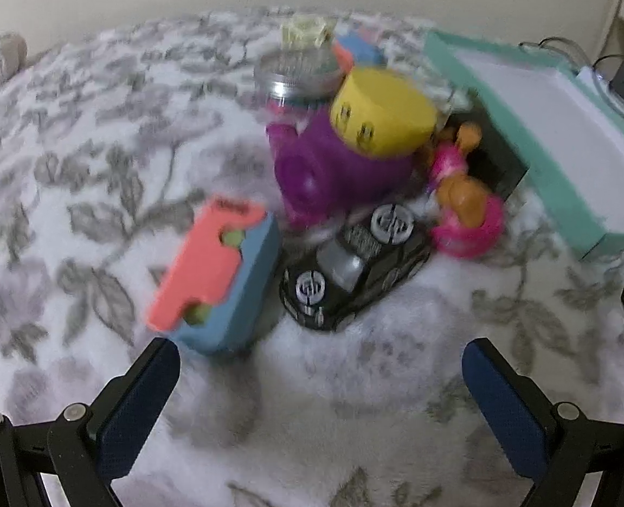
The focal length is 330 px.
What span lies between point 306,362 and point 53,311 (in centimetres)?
12.8

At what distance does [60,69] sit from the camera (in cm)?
30.6

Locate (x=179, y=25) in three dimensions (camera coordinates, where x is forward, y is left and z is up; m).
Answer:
(0.361, 0.188, 0.318)

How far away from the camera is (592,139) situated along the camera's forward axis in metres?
0.24

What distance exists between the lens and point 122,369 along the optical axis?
0.12 m

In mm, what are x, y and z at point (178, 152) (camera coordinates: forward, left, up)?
(195, 86, 64)

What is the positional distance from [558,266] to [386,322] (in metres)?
0.12

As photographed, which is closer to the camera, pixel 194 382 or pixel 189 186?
pixel 194 382

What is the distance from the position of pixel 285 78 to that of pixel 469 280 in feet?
0.53

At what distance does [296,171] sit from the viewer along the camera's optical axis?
0.14 meters

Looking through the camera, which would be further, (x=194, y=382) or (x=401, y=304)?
(x=401, y=304)

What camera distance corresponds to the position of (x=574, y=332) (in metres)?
0.13

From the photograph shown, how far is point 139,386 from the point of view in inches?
3.13

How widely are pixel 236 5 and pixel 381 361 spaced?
0.55 metres

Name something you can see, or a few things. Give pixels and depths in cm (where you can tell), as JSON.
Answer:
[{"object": "black toy car", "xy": [355, 264], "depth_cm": 12.5}, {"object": "coral-and-blue block", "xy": [218, 271], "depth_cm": 12.6}, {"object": "yellow lid", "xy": [384, 110], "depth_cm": 11.9}, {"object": "teal tray", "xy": [592, 246], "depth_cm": 14.3}, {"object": "floral blanket", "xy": [24, 209]}, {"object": "jar", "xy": [297, 75], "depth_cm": 20.6}]

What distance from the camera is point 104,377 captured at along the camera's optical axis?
11.5cm

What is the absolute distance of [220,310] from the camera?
118mm

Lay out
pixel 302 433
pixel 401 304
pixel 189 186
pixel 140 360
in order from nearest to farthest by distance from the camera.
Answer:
1. pixel 140 360
2. pixel 302 433
3. pixel 401 304
4. pixel 189 186
